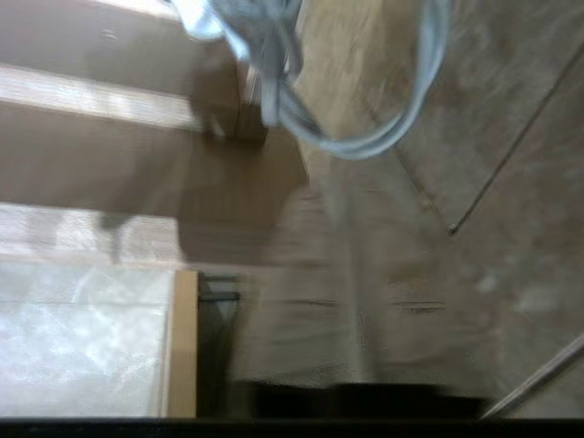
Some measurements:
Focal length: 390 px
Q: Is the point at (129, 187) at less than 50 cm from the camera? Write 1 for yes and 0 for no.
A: 1
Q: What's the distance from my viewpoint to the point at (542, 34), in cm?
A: Maybe 18 cm.
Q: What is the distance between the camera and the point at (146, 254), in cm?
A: Maybe 18 cm.
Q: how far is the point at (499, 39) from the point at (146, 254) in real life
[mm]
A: I'd say 212 mm.
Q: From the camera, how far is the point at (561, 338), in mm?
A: 155 mm or so.
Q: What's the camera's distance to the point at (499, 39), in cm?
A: Depth: 21 cm.
